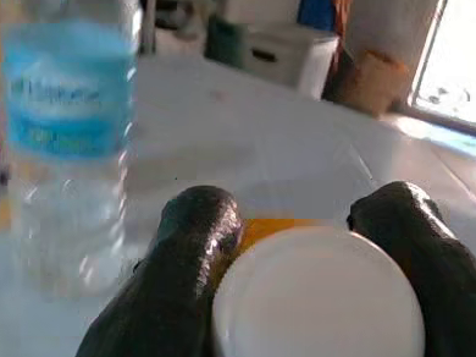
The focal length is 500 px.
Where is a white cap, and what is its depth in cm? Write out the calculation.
Position in the image: (321, 339)
Endpoints: (215, 344), (422, 328)
Size in the image = √((422 - 215)² + (344 - 328)²) = 208 px
Actual size ≈ 2.7 cm
Depth = focal length · actual size / size in the image = 500 · 2.7 / 208 = 6.5 cm
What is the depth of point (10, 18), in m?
0.211
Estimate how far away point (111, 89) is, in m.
0.235
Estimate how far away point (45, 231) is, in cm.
27.2
